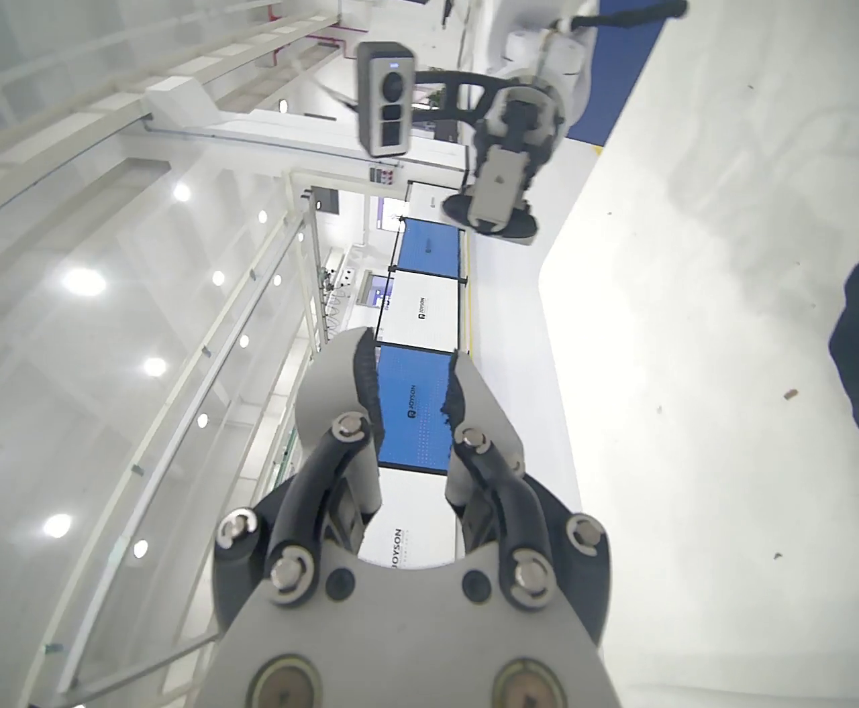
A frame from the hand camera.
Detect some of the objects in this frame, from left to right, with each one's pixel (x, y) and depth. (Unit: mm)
1. round ceiling light: [80, 281], 3498 mm
2. round ceiling light: [154, 367], 4364 mm
3. round ceiling light: [182, 192], 4702 mm
4. black object: [340, 583], 59 mm
5. blue partition panel: [413, 383], 3441 mm
6. white partition panel: [422, 311], 4163 mm
7. blue partition panel: [427, 247], 4890 mm
8. black object: [476, 585], 59 mm

